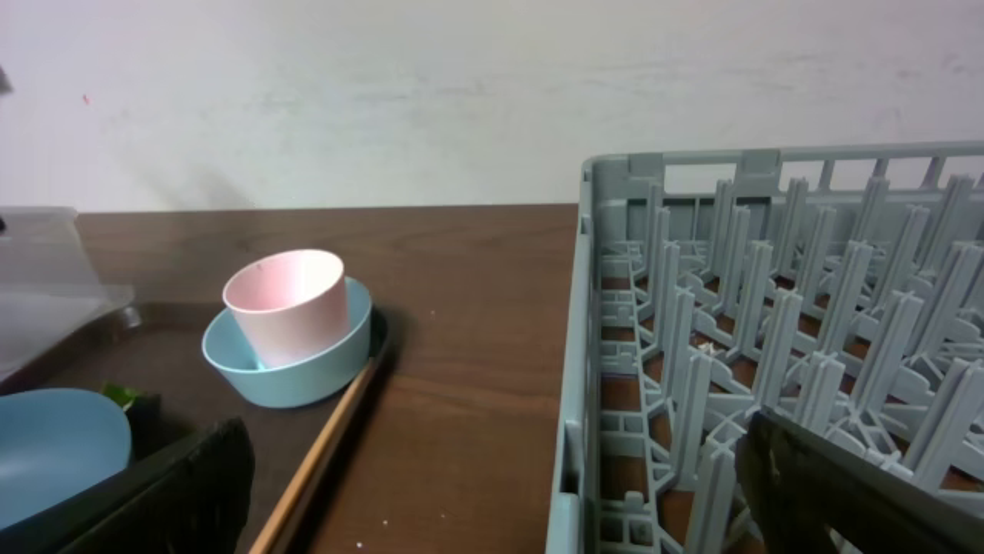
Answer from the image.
Q1. How far do I need to slide sideways to line up with the light-blue bowl at pixel (x=292, y=385), in mm?
A1. left 127 millimetres

Q2. Would moving the gripper 250 millimetres in its pointing direction leave it still before the light-blue bowl at pixel (x=292, y=385)?
A2. no

